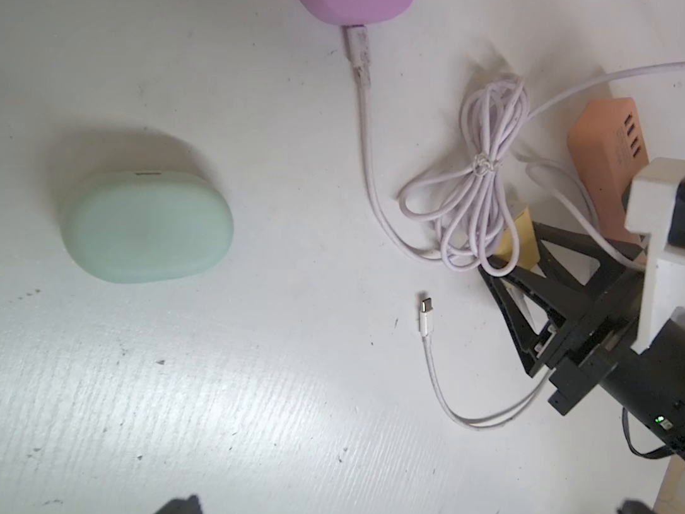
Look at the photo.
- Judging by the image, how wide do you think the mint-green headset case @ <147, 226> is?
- 1.6 in
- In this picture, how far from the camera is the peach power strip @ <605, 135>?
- 12.5 in
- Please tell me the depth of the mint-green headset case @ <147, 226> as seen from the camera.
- 6.2 in
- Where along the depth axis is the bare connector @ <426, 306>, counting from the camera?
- 11.2 in
